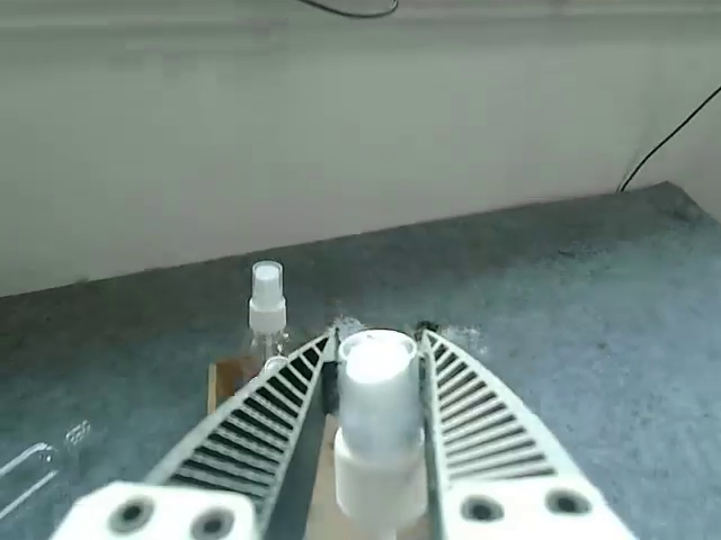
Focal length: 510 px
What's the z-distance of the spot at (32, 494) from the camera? 334 millimetres
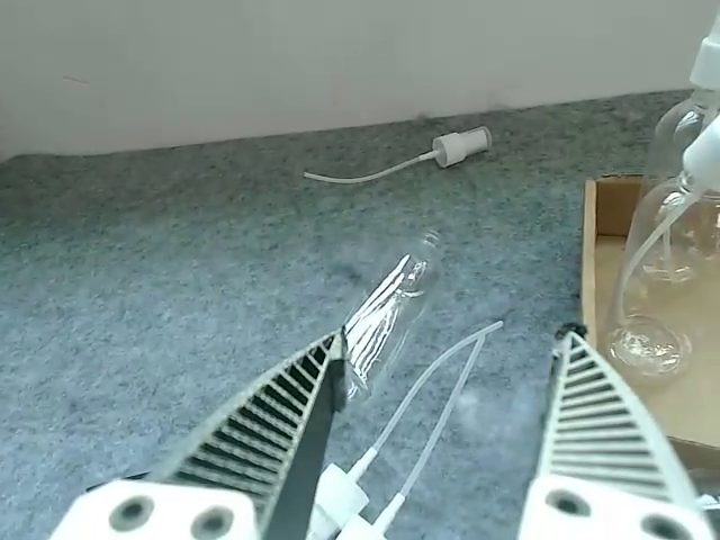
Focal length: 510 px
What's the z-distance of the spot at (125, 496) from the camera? 75 millimetres
